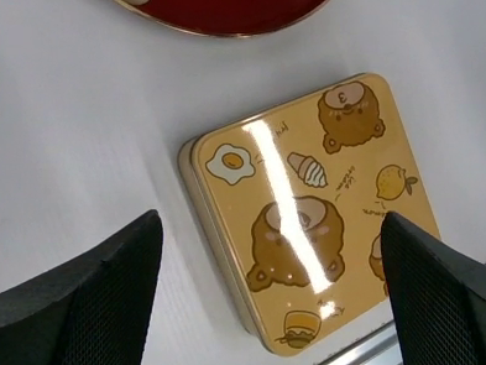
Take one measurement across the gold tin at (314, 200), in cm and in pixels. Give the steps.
True span: about 17.8 cm
Opposite edges: (276, 107), (361, 313)
Span in the image = sqrt((361 - 276)^2 + (313 - 107)^2) = 223 px
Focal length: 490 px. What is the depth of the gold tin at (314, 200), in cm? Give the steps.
Distance = focal length * true span / span in the image = 490 * 17.8 / 223 = 39.1 cm
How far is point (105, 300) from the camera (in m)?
0.10
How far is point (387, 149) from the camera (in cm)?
40.7
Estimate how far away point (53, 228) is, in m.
0.36
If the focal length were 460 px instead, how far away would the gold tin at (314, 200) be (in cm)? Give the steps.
Distance = focal length * true span / span in the image = 460 * 17.8 / 223 = 36.7 cm
